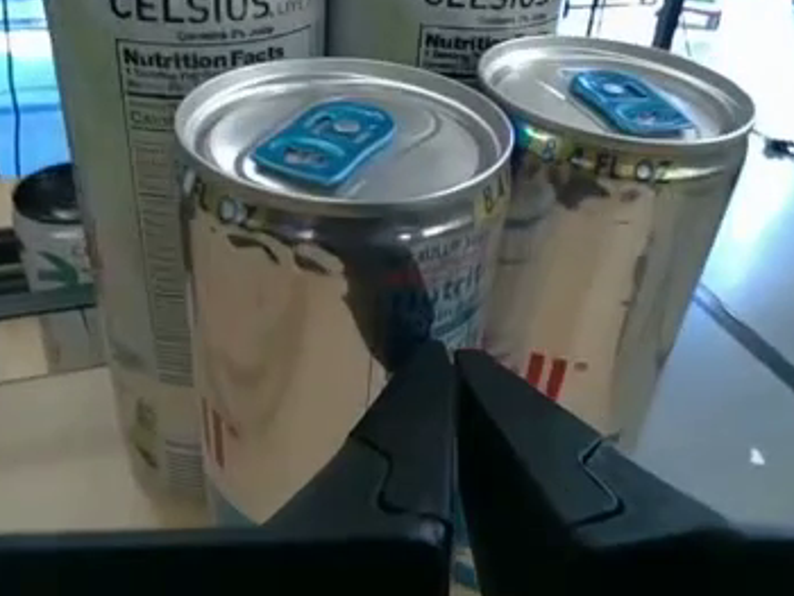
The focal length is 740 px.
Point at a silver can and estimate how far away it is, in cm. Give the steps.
Location: (345, 152)
Endpoints: (194, 297), (490, 275)
Span in the image = sqrt((490 - 194)^2 + (297 - 275)^2) = 297 px
True span ≈ 5.0 cm
Distance = focal length * true span / span in the image = 740 * 5.0 / 297 = 12.5 cm
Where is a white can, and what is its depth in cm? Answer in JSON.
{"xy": [48, 211], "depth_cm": 31.6}
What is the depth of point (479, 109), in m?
0.125
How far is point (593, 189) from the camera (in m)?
0.122
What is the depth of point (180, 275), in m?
0.163
